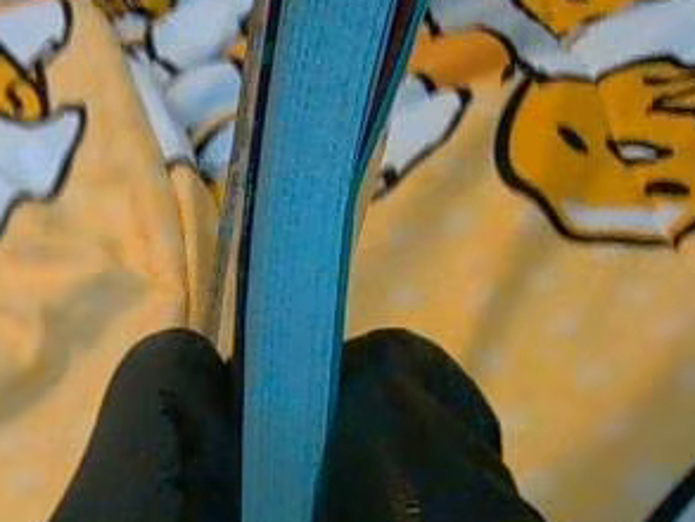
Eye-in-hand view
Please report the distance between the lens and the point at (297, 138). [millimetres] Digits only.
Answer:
72
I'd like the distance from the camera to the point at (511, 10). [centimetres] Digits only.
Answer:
53.9
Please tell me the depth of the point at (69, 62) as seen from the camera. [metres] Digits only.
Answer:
0.505
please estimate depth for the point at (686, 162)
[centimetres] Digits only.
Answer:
37.7
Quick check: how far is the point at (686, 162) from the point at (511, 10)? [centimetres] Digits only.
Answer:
19.2
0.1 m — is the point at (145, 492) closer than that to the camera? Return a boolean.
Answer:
True
